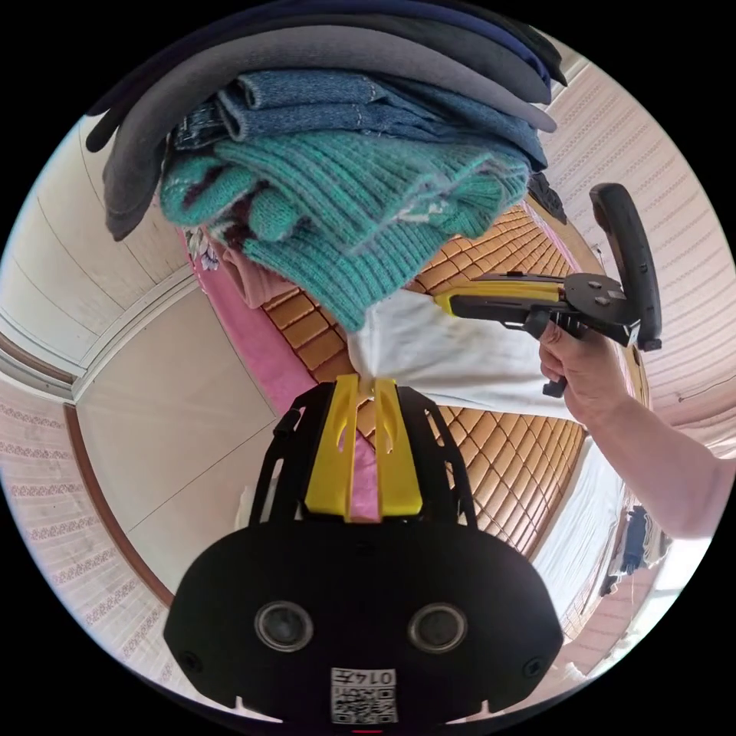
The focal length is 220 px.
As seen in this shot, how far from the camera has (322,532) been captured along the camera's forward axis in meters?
0.048

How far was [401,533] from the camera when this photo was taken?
0.159 feet

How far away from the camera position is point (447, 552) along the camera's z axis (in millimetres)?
43

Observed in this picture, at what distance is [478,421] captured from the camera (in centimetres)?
23.6

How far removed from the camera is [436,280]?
0.817 feet

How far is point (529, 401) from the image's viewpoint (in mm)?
255

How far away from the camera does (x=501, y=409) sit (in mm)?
242

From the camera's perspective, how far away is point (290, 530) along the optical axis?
0.157 ft
